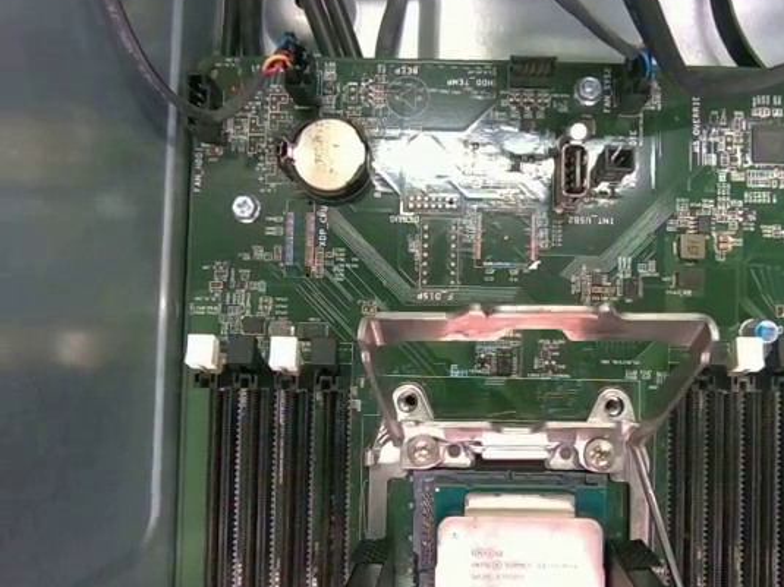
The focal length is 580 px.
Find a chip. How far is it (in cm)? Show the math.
Position in the image: (770, 139)
Endpoints: (771, 123), (771, 164)
Apparent size = 164 - 123 = 41 px
Physical size ≈ 1.2 cm
Depth = focal length * physical size / apparent size = 580 * 1.2 / 41 = 17.0 cm
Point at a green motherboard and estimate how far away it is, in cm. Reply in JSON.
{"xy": [777, 208], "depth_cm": 16.2}
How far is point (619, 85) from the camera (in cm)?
16.2
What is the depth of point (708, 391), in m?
0.16
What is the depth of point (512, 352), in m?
0.16
